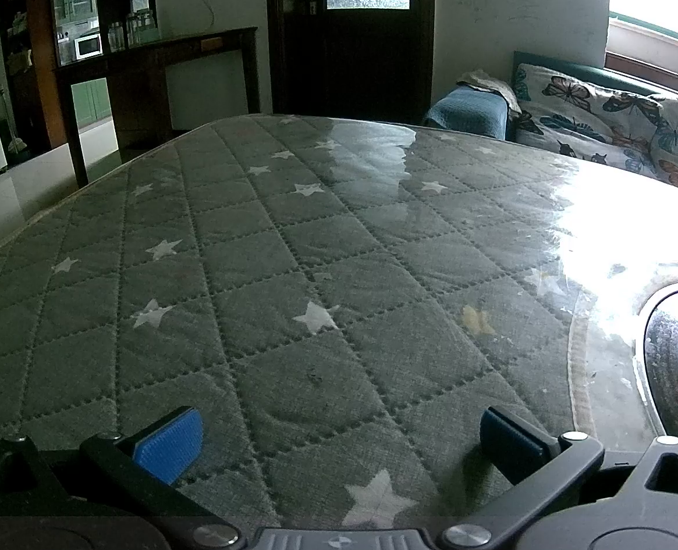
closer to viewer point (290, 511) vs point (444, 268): Point (290, 511).
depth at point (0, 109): 2.999 m.
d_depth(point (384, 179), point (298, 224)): 0.070 m.
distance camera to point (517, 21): 1.586 m.
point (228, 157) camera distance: 0.452 m.
